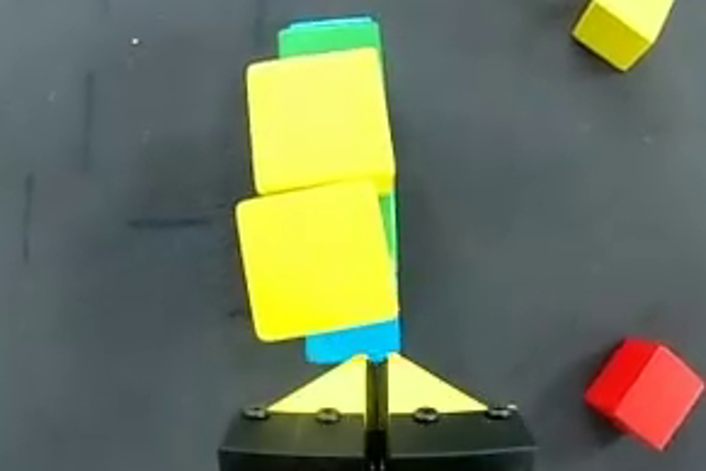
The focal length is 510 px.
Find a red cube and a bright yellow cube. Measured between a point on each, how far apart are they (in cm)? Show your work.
Red cube: pixel (646, 387), depth ≈ 15.3 cm
Bright yellow cube: pixel (316, 105), depth ≈ 11.5 cm
Gap in the image plane ≈ 14.5 cm
Depth gap = 15.3 − 11.5 = 3.8 cm
Distance = √(gap in the image plane² + depth gap²) = √(14.5² + 3.8²) = 15.0 cm
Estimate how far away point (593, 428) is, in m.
0.175
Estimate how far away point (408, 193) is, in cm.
19.9
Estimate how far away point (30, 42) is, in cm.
21.8
